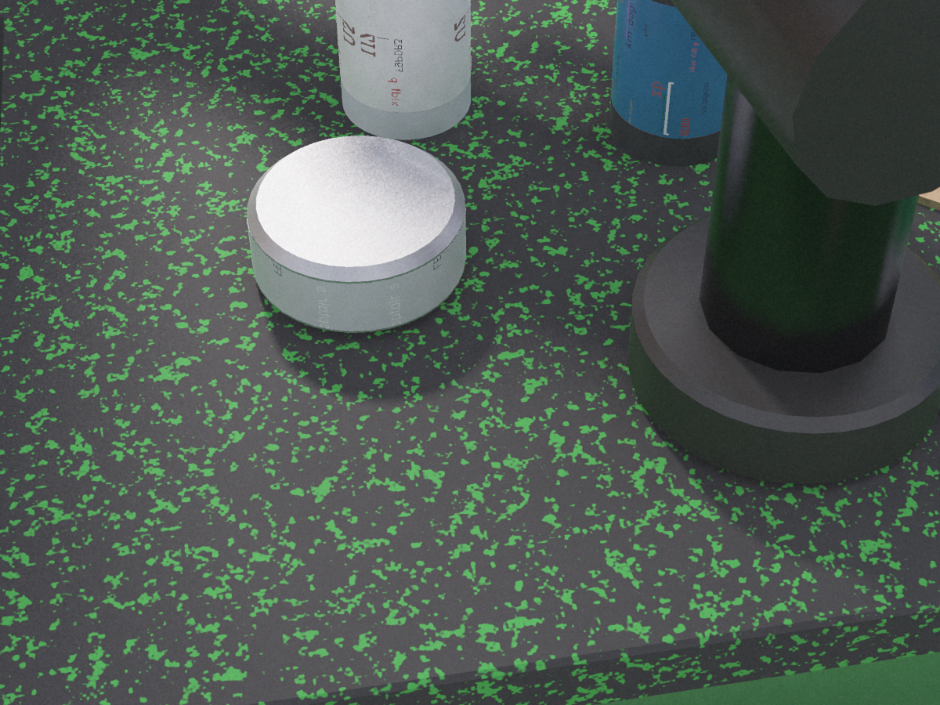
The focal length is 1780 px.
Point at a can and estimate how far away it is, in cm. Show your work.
Position in the image: (357, 233)
Edges: (248, 234), (465, 234)
Apparent size = 465 − 248 = 217 px
Physical size ≈ 8.3 cm
Distance = focal length × physical size ÷ apparent size = 1780 × 8.3 ÷ 217 = 68.1 cm
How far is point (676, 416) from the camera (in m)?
0.634
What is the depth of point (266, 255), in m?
0.674
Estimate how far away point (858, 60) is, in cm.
50.2
